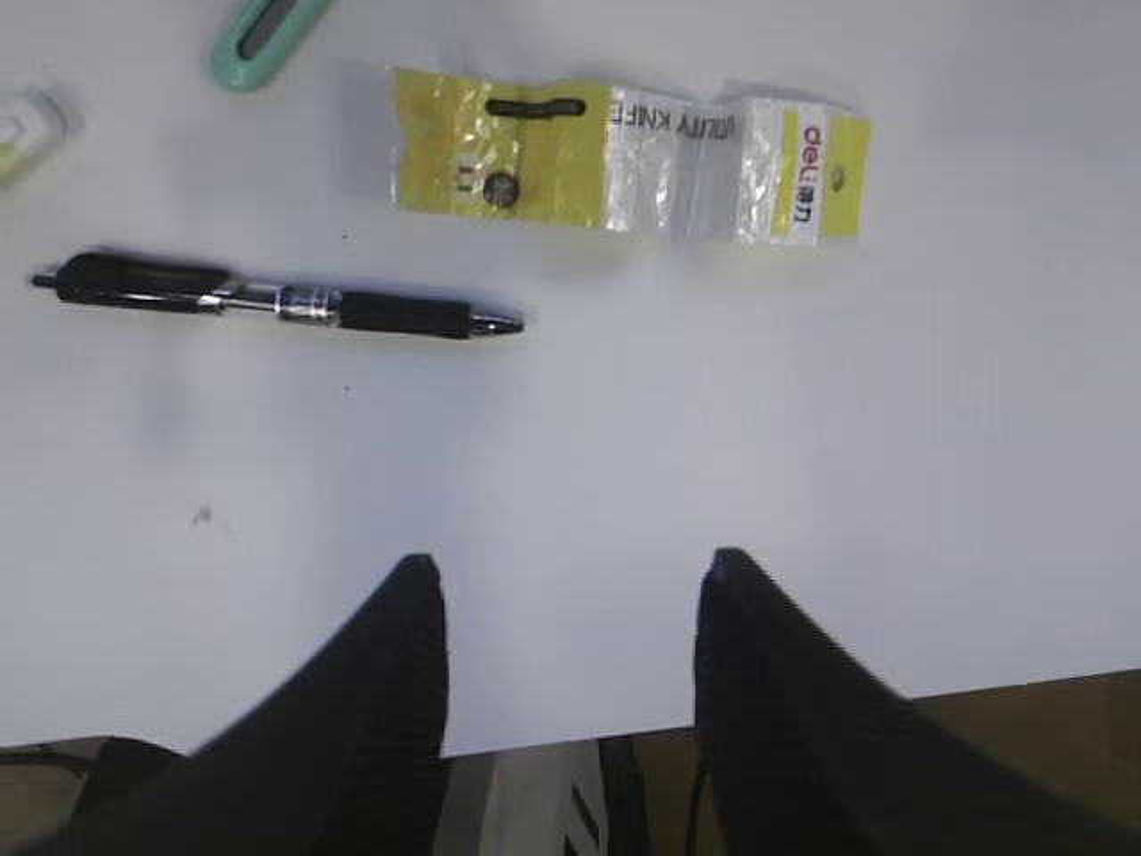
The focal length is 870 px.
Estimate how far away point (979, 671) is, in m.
0.284
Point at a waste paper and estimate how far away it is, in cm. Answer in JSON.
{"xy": [624, 150], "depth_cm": 24.2}
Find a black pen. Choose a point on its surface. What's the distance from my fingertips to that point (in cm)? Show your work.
Where the fingertips would meet: at (565, 578), depth ~ 12.1 cm
Black pen: at (287, 300), depth ~ 25.9 cm
Ahead = object depth - fingertip depth = 25.9 - 12.1 = 13.8 cm
Right of the fingertips ~ -8.3 cm
Down from the fingertips ~ -5.3 cm
Straight-line distance = sqrt(ahead**2 + right**2 + down**2) = sqrt(13.8**2 + (-8.3)**2 + (-5.3)**2) = 17.0 cm
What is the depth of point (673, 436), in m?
0.272
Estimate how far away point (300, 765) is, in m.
0.071
